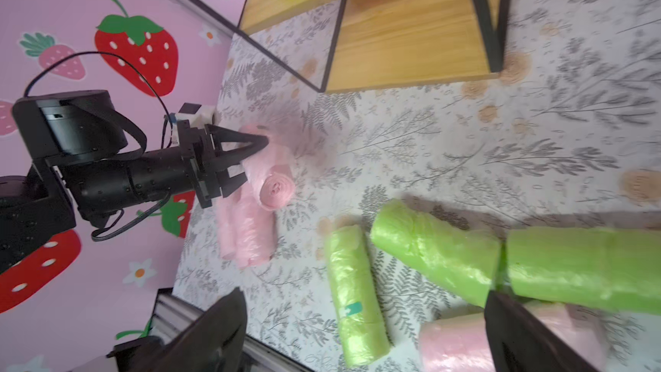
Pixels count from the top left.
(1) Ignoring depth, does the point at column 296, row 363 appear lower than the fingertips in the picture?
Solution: Yep.
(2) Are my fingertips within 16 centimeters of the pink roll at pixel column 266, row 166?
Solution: Nope.
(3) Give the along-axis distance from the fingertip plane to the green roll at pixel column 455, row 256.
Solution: 11.7 centimeters.
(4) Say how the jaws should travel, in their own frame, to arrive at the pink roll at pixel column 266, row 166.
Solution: Left: 12.7 centimeters, down: 6.3 centimeters and forward: 23.4 centimeters.
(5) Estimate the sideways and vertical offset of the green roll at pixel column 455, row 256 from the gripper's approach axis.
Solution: Right: 8.5 centimeters and down: 9.0 centimeters.
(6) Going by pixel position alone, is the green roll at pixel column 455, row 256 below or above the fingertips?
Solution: Above.
